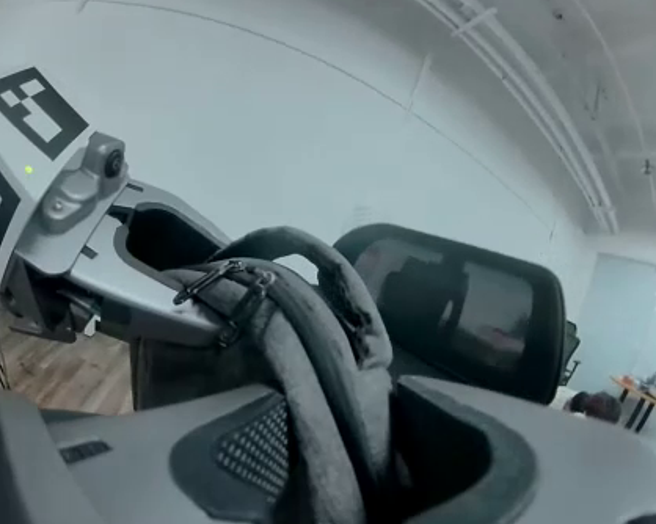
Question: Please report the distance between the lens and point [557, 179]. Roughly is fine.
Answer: 190 cm

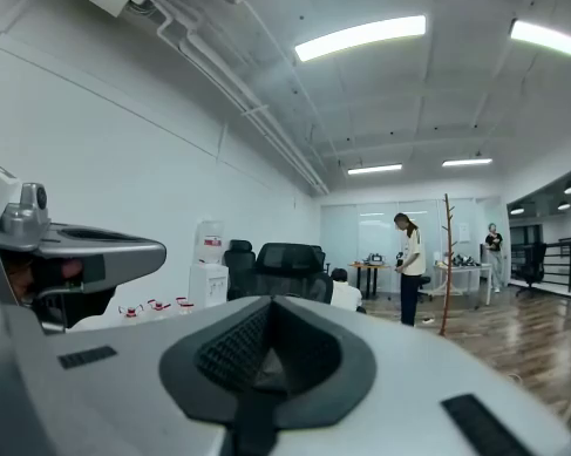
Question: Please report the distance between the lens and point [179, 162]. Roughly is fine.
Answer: 149 cm

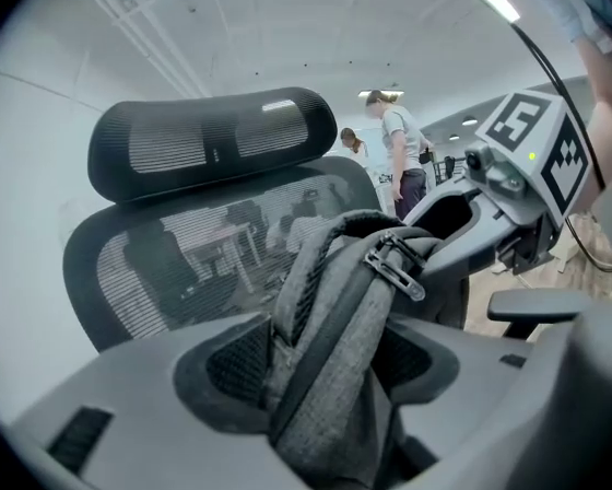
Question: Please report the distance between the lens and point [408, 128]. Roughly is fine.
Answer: 90 cm

